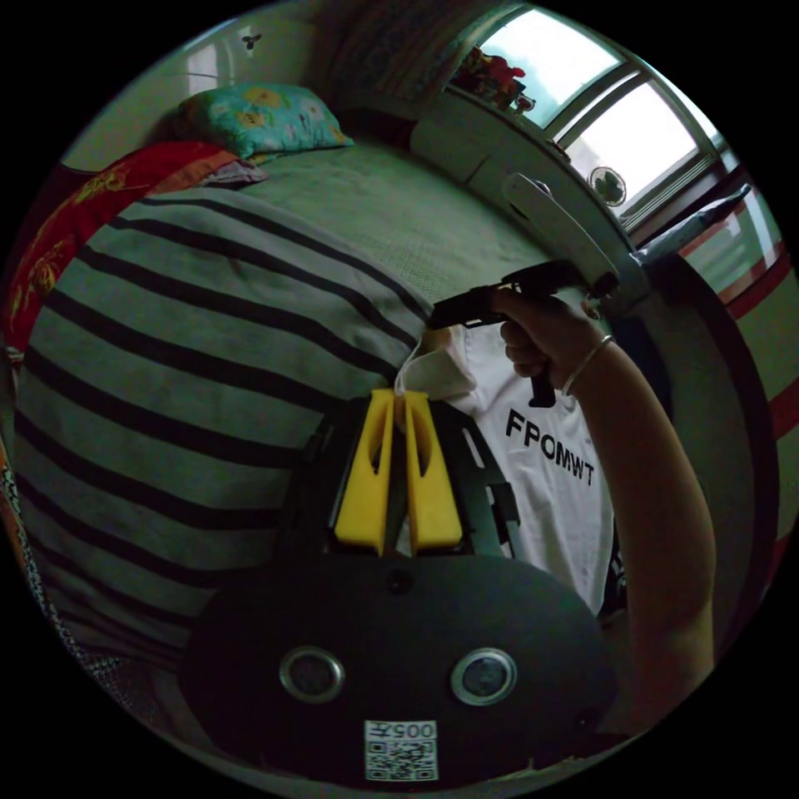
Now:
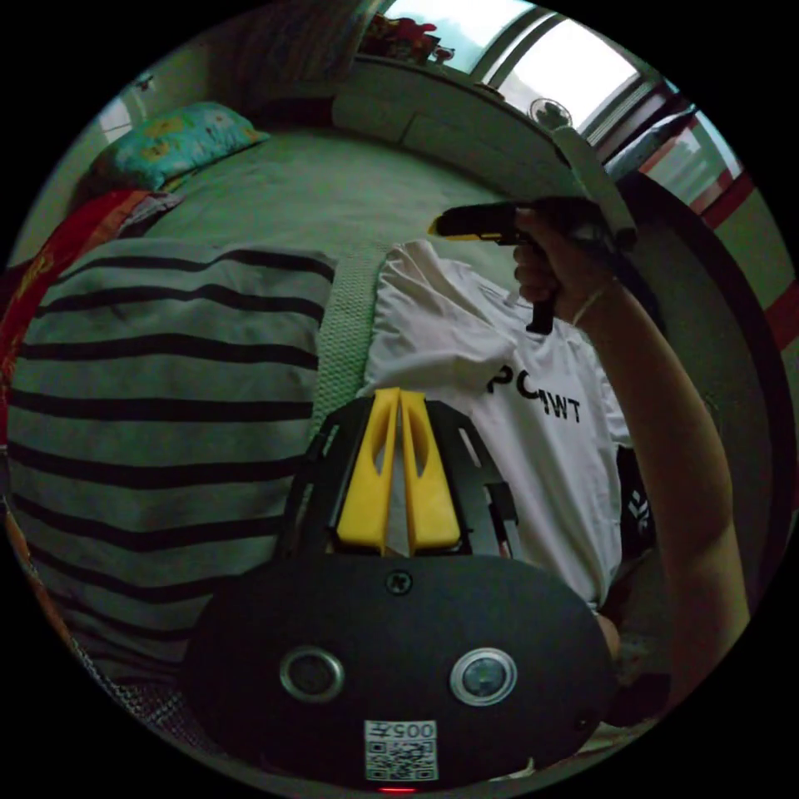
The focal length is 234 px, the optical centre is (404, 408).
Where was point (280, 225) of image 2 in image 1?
[364, 237]
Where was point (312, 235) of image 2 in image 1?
[392, 257]
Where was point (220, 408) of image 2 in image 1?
[330, 402]
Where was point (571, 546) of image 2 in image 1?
hidden
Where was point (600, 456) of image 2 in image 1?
[595, 515]
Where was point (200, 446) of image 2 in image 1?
[301, 433]
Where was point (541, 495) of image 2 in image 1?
[542, 539]
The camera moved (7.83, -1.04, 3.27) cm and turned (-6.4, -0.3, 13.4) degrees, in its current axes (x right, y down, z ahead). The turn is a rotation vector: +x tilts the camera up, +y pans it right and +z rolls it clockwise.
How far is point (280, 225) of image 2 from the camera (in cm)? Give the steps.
Match in image 1: (364, 237)
Lens distortion: too large to triangulate
Depth by eye ≈ 35.0 cm
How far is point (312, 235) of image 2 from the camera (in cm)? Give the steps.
Match in image 1: (392, 257)
Lens distortion: too large to triangulate
Depth by eye ≈ 36.7 cm
